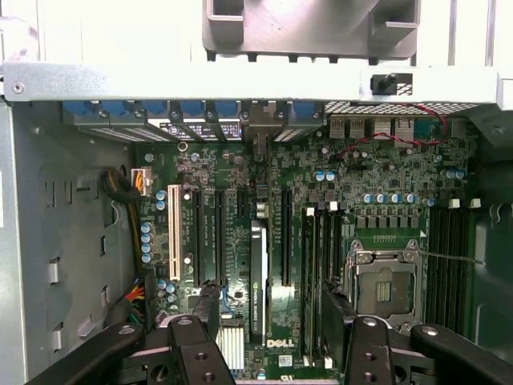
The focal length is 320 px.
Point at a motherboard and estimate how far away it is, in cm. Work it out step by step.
Location: (326, 208)
Endpoints: (152, 269), (429, 236)
Size in pixels = √((429 − 152)² + (269 − 236)²) = 279 px
True size ≈ 26.6 cm
Depth = focal length × true size / size in pixels = 320 × 26.6 / 279 = 30.5 cm
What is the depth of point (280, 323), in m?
0.30
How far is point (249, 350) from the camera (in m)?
0.30
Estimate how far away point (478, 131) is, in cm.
29.9
